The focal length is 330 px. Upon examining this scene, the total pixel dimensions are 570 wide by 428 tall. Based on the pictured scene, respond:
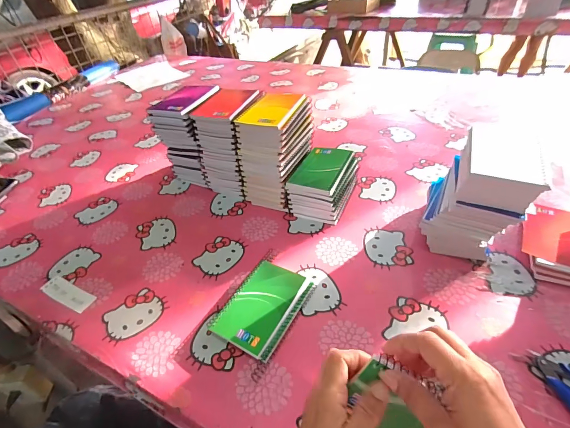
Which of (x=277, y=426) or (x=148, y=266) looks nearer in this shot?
(x=277, y=426)

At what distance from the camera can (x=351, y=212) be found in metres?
0.611

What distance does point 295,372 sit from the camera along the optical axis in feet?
1.314

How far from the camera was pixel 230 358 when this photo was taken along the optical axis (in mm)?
419

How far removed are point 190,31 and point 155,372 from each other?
71.06 inches

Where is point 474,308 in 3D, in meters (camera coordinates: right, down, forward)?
(0.255, 0.127, 0.441)

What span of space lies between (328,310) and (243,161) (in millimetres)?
305

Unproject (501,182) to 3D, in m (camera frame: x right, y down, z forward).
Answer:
(0.255, -0.037, 0.387)

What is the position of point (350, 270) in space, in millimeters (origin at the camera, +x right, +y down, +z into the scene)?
(101, 87, 509)

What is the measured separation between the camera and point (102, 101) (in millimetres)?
1208

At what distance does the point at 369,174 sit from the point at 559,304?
37.7cm

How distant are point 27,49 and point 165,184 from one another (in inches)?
41.07

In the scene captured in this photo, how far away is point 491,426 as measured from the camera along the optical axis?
0.206m

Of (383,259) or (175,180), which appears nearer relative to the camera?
(383,259)

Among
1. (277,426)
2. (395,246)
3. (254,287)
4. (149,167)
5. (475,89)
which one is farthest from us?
(475,89)

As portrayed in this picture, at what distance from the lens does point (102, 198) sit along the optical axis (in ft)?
2.355

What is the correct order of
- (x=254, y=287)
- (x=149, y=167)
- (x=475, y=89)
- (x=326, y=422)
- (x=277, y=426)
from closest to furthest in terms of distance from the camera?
(x=326, y=422) → (x=277, y=426) → (x=254, y=287) → (x=149, y=167) → (x=475, y=89)

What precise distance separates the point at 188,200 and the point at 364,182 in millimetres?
368

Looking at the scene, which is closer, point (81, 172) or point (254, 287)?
point (254, 287)

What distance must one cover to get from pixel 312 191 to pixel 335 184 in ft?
0.130

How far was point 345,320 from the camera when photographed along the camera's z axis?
0.446 meters

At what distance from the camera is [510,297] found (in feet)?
1.474

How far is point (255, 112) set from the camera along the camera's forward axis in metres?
0.567
